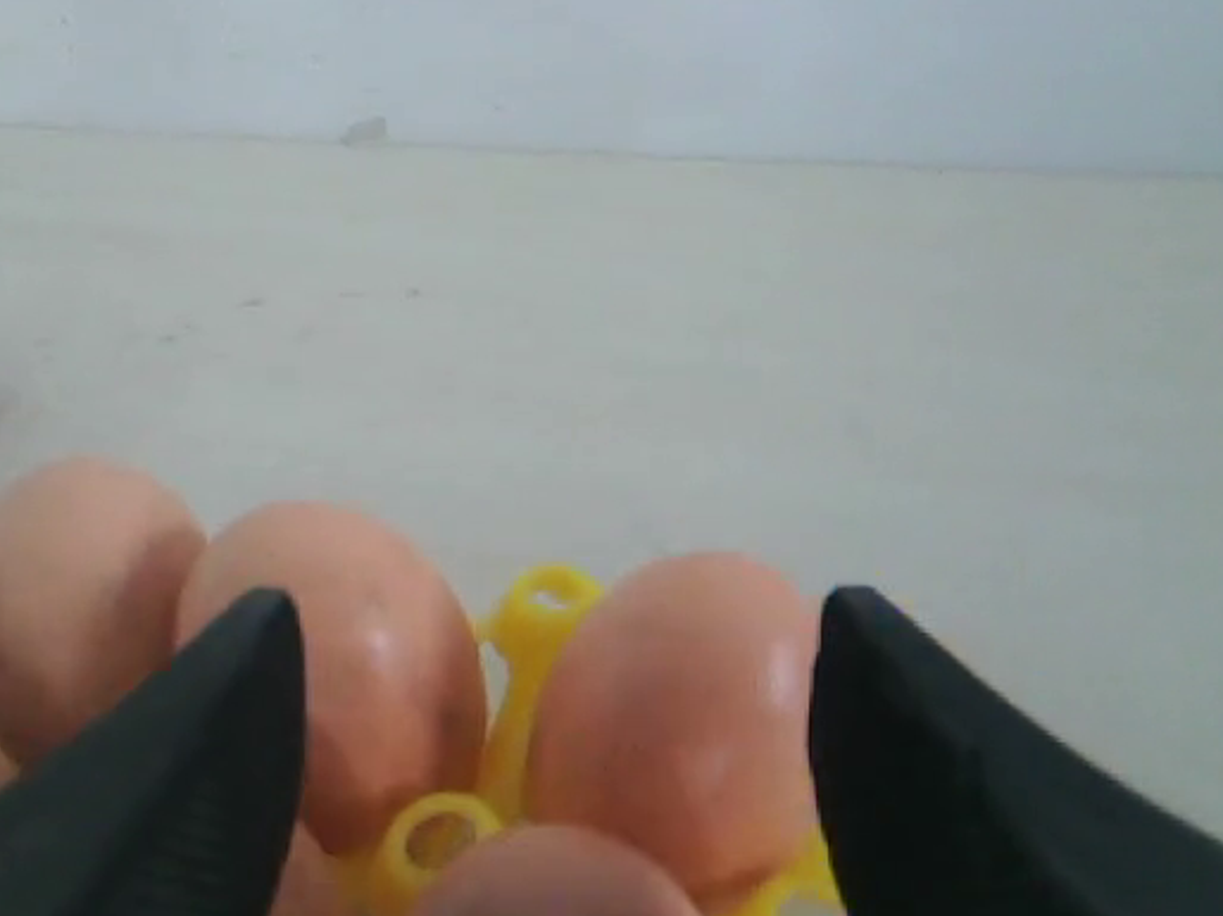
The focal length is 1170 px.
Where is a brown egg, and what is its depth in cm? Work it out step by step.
Position in the image: (393, 664)
Opposite edges: (249, 515), (435, 791)
Apparent size = sqrt((435 - 249)**2 + (791 - 515)**2) = 333 px
Real size ~ 4.9 cm
Distance = focal length * real size / apparent size = 1170 * 4.9 / 333 = 17.2 cm
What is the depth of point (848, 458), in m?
0.281
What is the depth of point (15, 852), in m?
0.071
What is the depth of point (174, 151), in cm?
48.3
